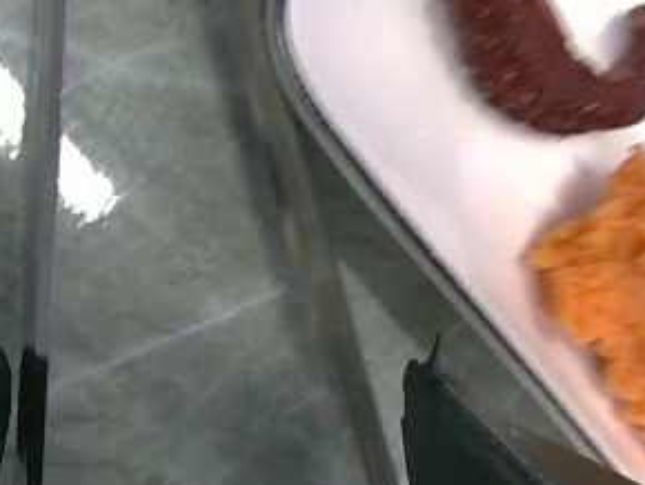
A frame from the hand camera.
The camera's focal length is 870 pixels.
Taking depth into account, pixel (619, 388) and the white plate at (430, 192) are 6 cm apart.
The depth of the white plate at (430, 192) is 16 cm.
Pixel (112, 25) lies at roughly 16 cm from the camera.
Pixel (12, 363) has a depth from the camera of 16 cm.
